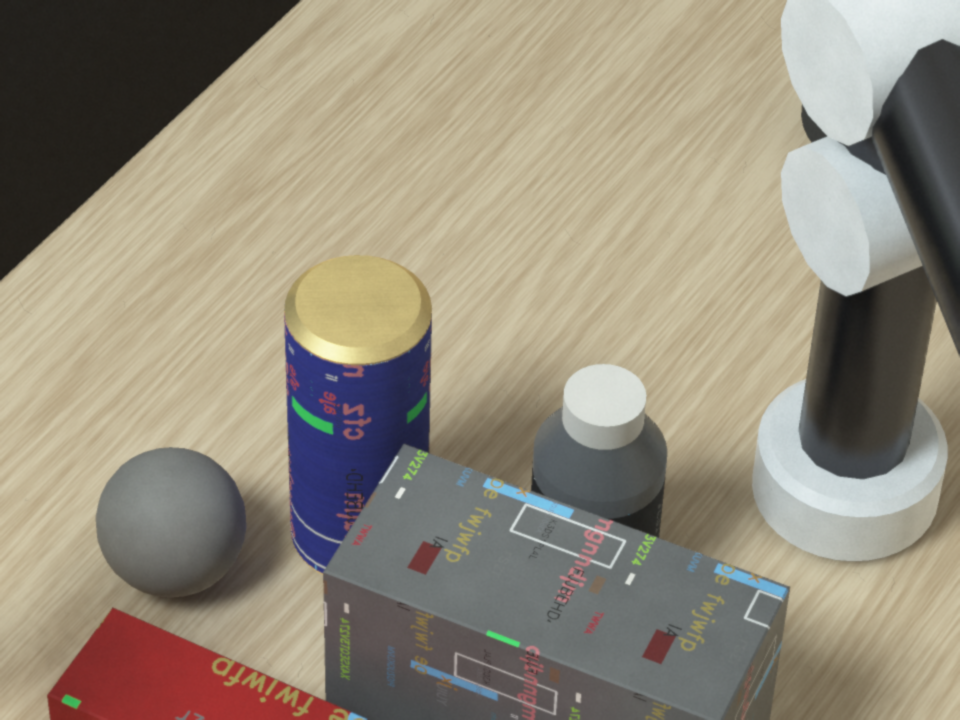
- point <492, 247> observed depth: 1.37 m
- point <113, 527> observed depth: 1.21 m
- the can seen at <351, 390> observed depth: 1.16 m
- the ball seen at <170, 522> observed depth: 1.20 m
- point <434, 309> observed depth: 1.35 m
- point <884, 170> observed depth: 1.10 m
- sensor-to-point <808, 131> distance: 1.41 m
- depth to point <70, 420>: 1.30 m
